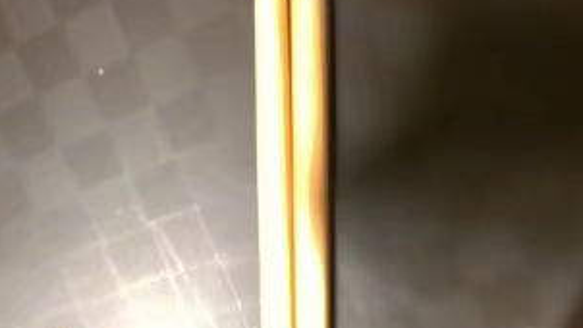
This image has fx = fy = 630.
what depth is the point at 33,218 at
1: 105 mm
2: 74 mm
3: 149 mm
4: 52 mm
3
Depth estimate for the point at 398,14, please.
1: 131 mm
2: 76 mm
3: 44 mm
1
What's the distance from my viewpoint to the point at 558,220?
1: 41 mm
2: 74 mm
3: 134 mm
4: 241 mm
3
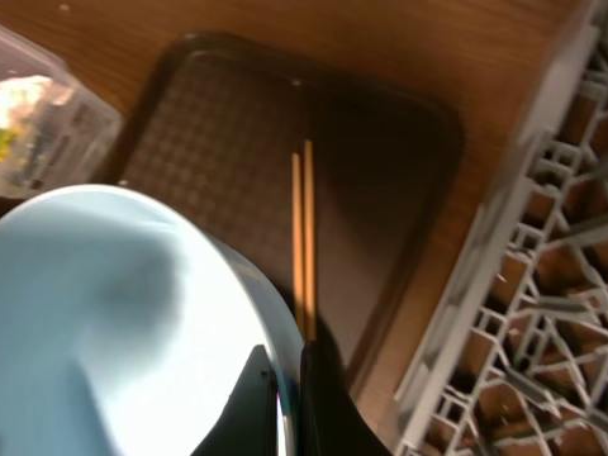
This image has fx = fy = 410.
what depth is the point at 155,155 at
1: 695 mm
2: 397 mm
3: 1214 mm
2
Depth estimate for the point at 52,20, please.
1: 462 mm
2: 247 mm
1
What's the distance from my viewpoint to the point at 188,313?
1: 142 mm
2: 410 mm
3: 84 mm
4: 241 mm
1
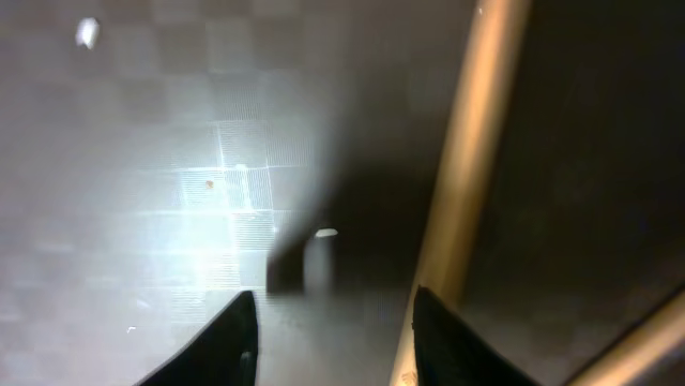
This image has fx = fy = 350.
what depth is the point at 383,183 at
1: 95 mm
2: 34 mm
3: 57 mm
1
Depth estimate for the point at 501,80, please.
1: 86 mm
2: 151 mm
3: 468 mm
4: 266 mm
1
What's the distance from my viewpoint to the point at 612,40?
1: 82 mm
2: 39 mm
1
